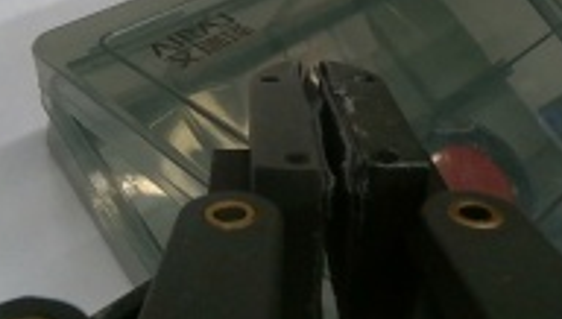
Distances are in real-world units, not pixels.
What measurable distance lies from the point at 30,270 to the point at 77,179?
0.03 m

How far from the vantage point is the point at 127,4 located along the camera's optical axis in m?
0.23

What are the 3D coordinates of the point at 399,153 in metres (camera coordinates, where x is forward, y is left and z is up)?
(0.082, -0.015, 0.001)

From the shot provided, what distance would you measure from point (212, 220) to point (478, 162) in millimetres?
192

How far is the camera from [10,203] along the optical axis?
186 millimetres

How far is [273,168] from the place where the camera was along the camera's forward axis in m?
0.08

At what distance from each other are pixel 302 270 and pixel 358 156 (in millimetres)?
16

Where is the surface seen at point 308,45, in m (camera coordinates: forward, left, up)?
(0.251, -0.011, 0.046)

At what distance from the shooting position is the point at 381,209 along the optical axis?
8.1 centimetres

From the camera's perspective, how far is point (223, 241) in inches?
2.76

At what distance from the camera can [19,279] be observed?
18.0cm

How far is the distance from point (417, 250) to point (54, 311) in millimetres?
41

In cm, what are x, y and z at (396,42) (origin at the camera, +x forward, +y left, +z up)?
(25.5, -4.6, 4.7)

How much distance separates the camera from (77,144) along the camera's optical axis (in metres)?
0.20

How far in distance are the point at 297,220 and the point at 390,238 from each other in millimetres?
12

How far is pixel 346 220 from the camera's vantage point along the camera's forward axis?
87 mm

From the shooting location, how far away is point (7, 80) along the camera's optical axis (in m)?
0.20
